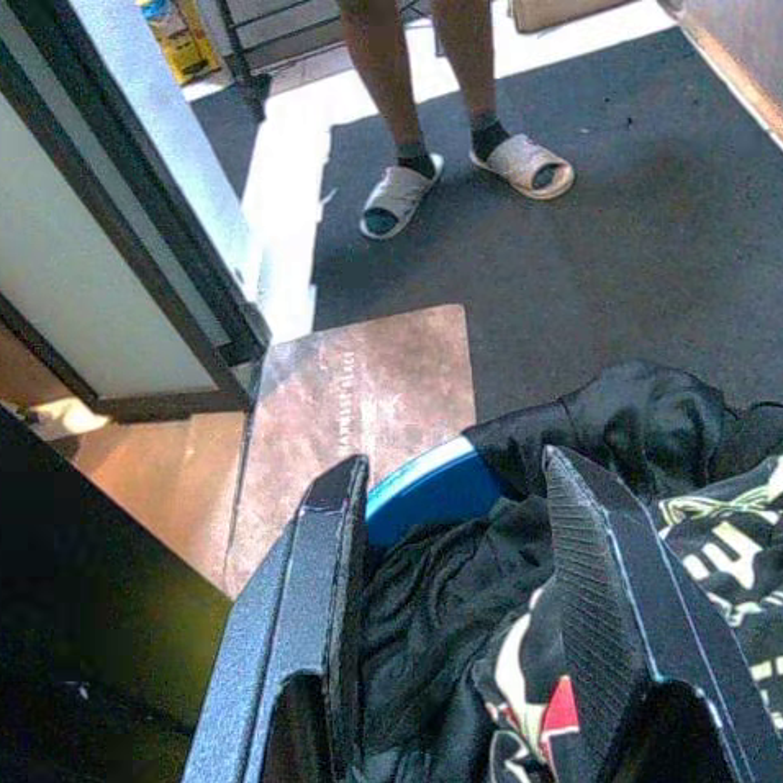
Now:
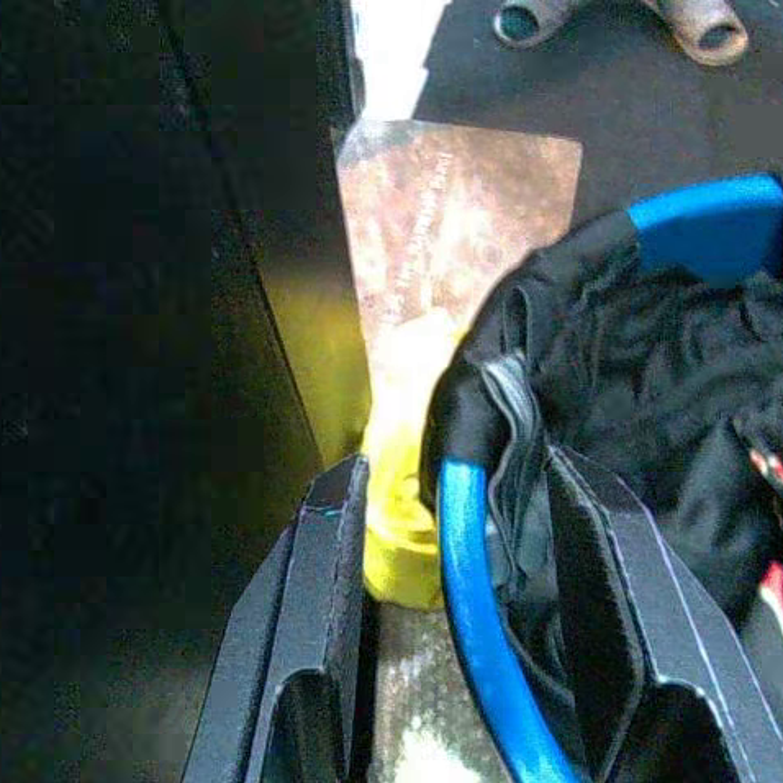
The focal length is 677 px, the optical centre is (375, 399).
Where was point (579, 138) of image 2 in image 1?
[458, 300]
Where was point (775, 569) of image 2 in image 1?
out of view
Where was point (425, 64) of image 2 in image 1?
[312, 281]
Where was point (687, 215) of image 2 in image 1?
[408, 491]
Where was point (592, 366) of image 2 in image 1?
hidden
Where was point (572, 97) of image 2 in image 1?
[443, 265]
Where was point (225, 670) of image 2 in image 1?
on the gripper
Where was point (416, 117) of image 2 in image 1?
[316, 328]
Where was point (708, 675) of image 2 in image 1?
on the gripper
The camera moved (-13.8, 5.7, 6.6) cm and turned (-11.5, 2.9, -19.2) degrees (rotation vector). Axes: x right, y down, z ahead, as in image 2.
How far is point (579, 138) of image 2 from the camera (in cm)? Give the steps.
Match in image 1: (458, 300)
Lens distortion: small
With the camera's turn undone = (458, 300) rotated by (11.5, -2.9, 19.2) degrees = (479, 188)
Parallax in x = 479 - 579 = -100 px
Pixels from centre = 479 - 375 = 104 px
Depth = (focal length · move right - pixels from centre · move ahead) / parallax = (677 · (-13.8) - 104 · 6.6) / (-100) = (-9342.6 - 686.4) / (-100) = -10029 / (-100) = 100.3 cm
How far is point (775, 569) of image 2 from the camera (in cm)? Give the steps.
Match in image 1: out of view, so can't triangulate
Depth ≈ 20.5 cm
